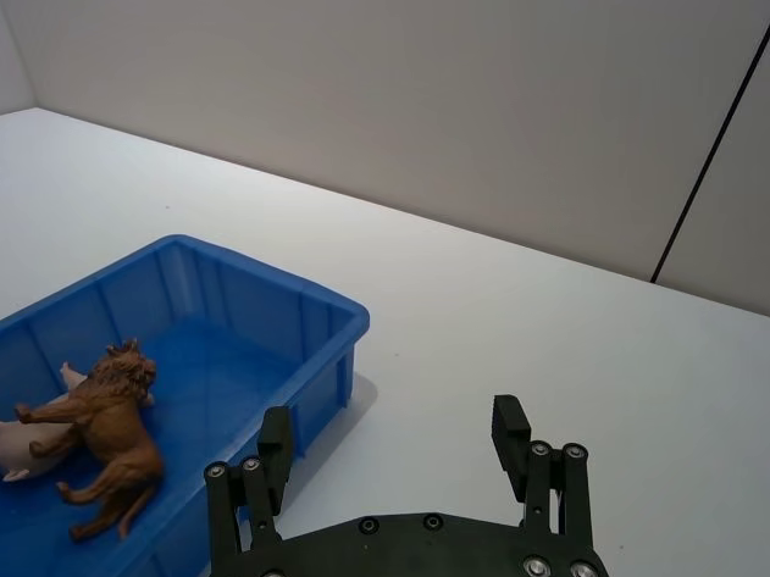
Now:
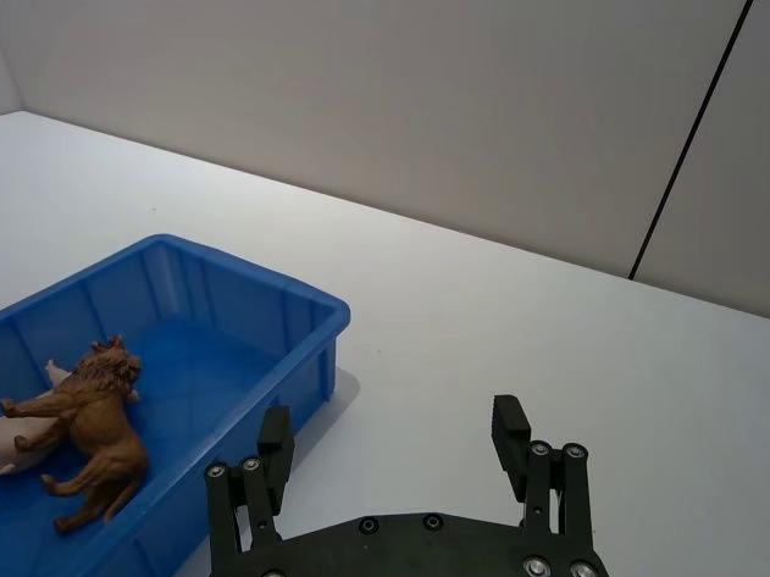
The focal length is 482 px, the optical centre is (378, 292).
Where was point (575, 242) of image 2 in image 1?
[596, 244]
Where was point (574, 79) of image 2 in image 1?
[598, 78]
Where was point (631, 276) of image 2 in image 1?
[653, 279]
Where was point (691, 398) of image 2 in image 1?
[719, 408]
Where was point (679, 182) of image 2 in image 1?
[706, 184]
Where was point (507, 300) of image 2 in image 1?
[526, 304]
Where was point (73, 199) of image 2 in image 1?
[87, 197]
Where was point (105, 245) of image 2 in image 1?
[119, 244]
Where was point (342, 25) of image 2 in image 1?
[359, 21]
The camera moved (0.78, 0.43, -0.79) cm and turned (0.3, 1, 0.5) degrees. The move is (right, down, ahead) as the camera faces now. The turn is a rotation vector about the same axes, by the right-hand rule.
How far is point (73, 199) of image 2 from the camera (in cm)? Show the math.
Match in image 1: (87, 197)
Lens distortion: small
With the camera's turn undone = (87, 197) rotated by (-0.3, -1, -0.5) degrees = (75, 201)
Parallax in x = 75 − 73 = 2 px, too small to triangulate
Estimated depth ≈ 57.3 cm
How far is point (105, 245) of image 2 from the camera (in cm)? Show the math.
Match in image 1: (119, 244)
Lens distortion: small
With the camera's turn undone = (119, 244) rotated by (-0.3, -1, -0.5) degrees = (108, 248)
Parallax in x = 108 − 105 = 3 px, too small to triangulate
Estimated depth ≈ 49.7 cm
